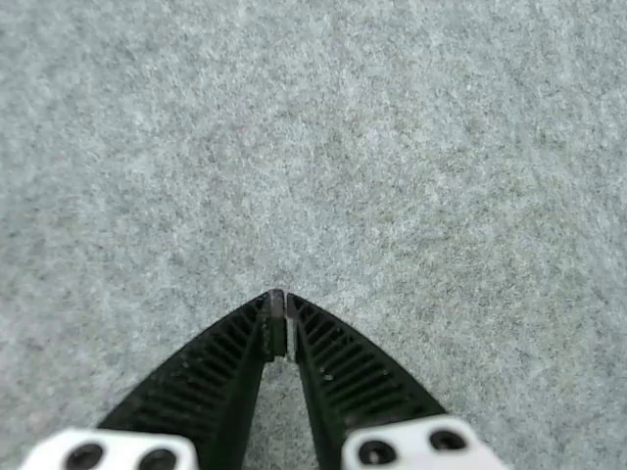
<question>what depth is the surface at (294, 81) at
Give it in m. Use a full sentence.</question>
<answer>From the lens, the surface at (294, 81) is about 0.177 meters away.</answer>
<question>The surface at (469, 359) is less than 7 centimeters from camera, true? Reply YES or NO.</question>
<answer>NO</answer>
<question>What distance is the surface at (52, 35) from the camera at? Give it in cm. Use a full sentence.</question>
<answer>The estimated depth of the surface at (52, 35) from the camera is 15.7 centimeters.</answer>
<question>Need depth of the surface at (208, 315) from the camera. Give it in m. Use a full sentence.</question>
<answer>In this image, the depth of the surface at (208, 315) is roughly 0.153 meters.</answer>
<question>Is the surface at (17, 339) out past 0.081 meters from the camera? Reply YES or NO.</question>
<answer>YES</answer>
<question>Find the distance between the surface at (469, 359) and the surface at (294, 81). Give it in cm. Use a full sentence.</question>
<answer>The segment joining the surface at (469, 359) and the surface at (294, 81) has a length of 12.8 centimeters.</answer>
